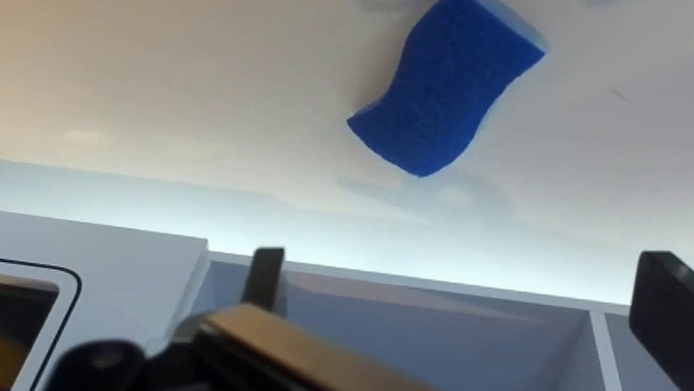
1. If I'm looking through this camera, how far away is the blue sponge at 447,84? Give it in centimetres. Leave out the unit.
39.2
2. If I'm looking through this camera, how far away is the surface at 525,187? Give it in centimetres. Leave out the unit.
44.8
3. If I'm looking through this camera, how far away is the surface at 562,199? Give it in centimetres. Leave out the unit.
45.1
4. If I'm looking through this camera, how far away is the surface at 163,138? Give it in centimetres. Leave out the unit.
45.9
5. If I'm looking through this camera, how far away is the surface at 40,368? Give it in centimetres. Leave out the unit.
34.2
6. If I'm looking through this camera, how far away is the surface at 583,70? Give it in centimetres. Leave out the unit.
39.1
